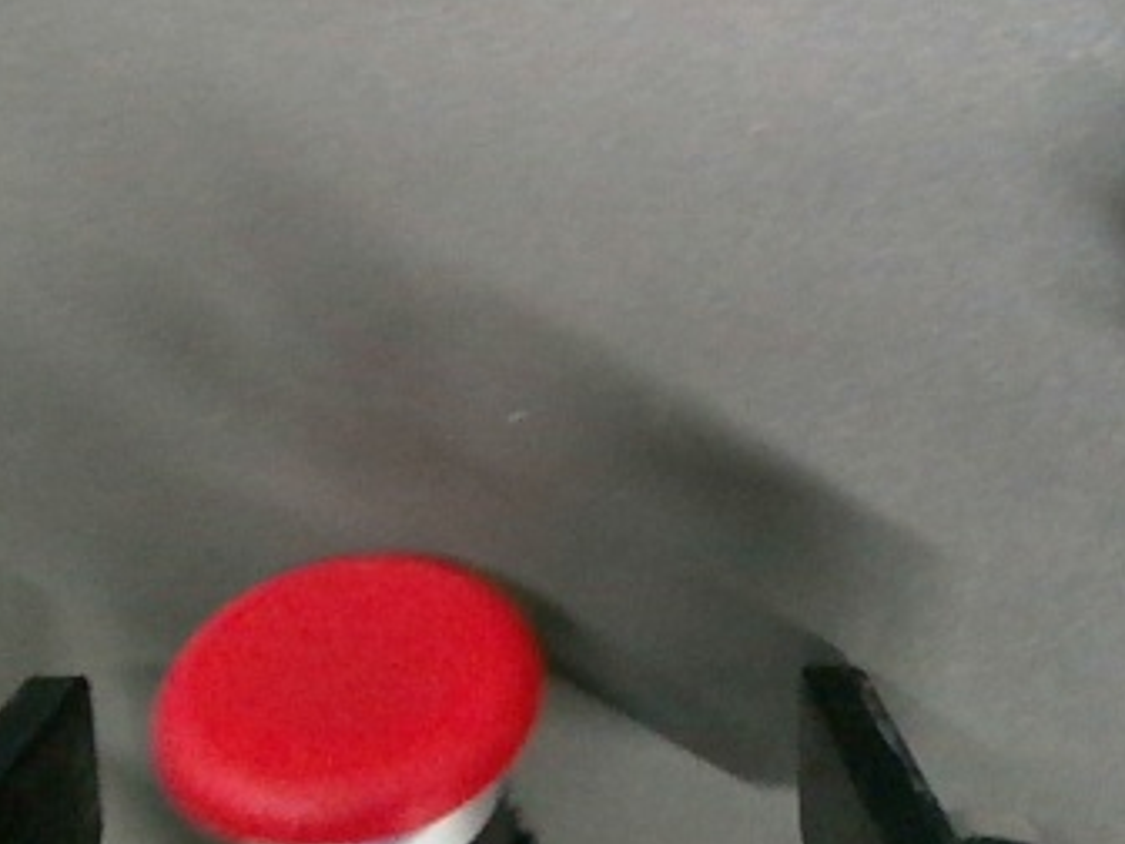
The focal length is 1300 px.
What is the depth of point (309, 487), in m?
0.142
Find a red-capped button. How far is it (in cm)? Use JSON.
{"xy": [363, 694], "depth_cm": 12.8}
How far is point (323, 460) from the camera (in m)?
0.141
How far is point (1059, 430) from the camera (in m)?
0.130
